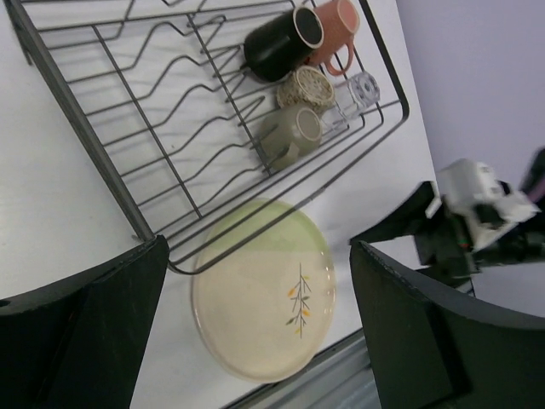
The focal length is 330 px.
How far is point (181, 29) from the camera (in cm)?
38.4
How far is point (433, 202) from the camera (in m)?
0.33
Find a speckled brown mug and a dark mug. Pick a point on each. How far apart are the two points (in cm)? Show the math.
Speckled brown mug: pixel (307, 85), depth ≈ 42.1 cm
Dark mug: pixel (277, 47), depth ≈ 37.9 cm
Offset in the image plane ≈ 4.9 cm
Depth offset = 42.1 - 37.9 = 4.2 cm
Distance = √(offset in the image plane² + depth offset²) = √(4.9² + 4.2²) = 6.5 cm
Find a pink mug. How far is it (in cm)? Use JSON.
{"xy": [337, 14], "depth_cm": 40.2}
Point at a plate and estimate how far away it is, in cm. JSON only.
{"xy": [264, 302], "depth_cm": 39.7}
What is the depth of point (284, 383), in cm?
40.1
